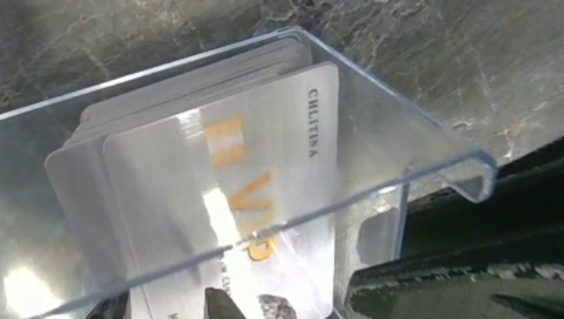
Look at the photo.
### Tell me the depth offset from pixel (40,266) to pixel (333,314). Give it in cm. Leave out the unit.
5.8

### Depth reading at pixel (411,33)? Give it in cm. Leave out the unit.
16.9

### Tell me how far into the scene pixel (116,139) sits, measured from the camera. Give it in cm. Leave out the unit.
12.8

### i need the depth for pixel (292,261)
Give it in cm. Leave out the unit.
18.4

